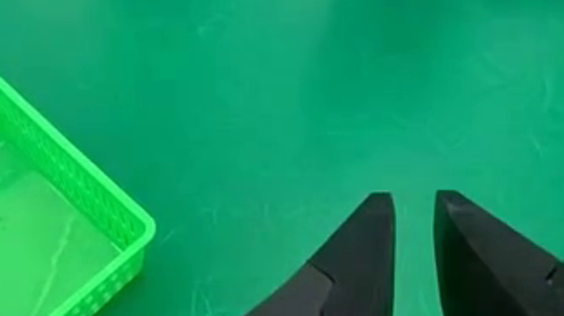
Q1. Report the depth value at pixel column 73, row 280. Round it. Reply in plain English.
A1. That's 32 centimeters.

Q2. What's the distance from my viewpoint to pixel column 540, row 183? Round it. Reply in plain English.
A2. The depth is 35 centimeters.

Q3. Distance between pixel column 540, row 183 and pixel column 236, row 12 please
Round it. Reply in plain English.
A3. About 25 centimeters, straight-line.

